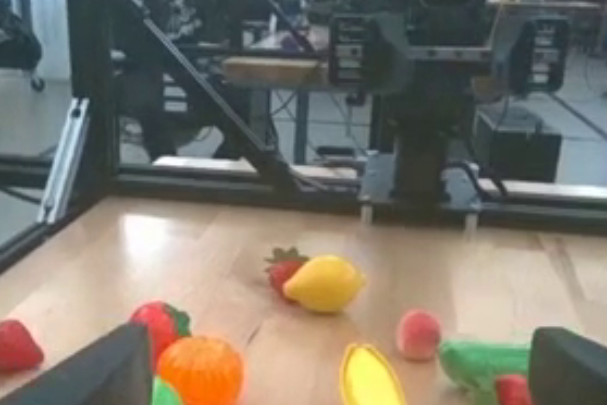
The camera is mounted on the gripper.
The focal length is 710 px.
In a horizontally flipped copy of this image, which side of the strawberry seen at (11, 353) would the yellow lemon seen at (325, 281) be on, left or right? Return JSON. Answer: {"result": "left"}
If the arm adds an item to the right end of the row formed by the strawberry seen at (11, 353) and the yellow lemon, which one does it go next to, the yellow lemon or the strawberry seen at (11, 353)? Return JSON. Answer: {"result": "the yellow lemon"}
